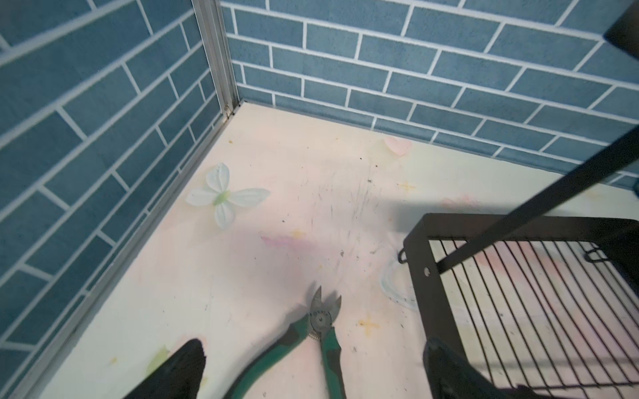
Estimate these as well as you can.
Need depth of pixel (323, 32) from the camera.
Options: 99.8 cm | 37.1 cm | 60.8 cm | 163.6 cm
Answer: 37.1 cm
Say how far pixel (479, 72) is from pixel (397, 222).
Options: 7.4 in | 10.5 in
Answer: 10.5 in
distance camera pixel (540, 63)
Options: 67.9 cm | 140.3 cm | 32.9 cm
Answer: 32.9 cm
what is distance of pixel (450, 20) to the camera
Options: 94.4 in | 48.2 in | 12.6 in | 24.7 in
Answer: 12.6 in
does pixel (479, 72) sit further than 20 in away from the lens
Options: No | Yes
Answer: No
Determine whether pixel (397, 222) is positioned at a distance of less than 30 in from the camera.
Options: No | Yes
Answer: Yes
